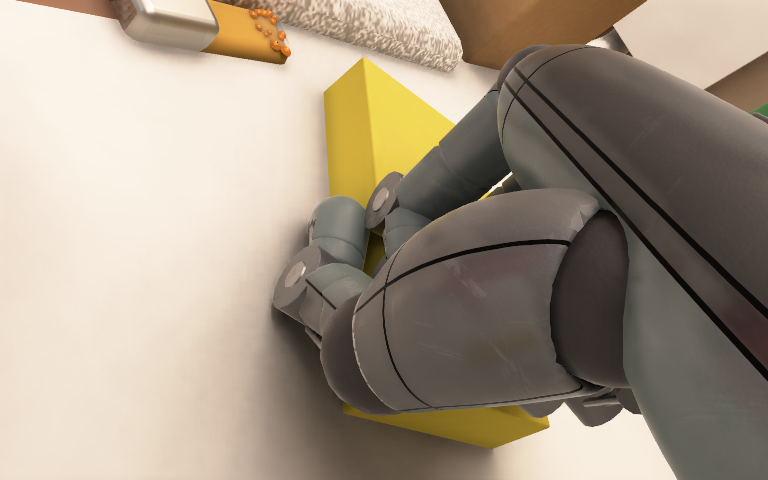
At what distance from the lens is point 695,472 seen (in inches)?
2.67

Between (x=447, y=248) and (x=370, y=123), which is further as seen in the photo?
(x=370, y=123)

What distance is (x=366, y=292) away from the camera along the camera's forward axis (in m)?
0.120

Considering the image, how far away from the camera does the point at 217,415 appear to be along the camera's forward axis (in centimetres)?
14.0

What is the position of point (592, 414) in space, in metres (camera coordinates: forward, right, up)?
(0.159, 0.054, -0.045)

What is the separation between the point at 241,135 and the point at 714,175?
0.147 metres

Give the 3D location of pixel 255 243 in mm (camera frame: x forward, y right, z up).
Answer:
(176, -37, -1)

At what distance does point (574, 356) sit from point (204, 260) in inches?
4.04

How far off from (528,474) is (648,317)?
16.5 cm

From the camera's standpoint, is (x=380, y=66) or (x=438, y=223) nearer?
(x=438, y=223)

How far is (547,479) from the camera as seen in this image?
0.751 ft

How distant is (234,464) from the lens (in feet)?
0.452

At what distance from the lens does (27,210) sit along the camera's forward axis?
0.130 m

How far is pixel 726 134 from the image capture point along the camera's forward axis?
8.3 centimetres

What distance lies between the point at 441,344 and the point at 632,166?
3.9 cm

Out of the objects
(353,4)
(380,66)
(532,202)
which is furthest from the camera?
(380,66)

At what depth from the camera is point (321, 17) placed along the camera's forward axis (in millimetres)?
255

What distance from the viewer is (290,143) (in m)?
0.211

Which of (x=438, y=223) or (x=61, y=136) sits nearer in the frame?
(x=438, y=223)

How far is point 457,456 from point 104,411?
0.373 ft

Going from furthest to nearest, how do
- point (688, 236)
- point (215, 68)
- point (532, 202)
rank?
point (215, 68) > point (532, 202) > point (688, 236)

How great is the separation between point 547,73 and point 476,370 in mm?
60

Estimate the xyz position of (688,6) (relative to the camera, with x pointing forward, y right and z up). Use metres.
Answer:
(1.441, 0.710, 0.544)
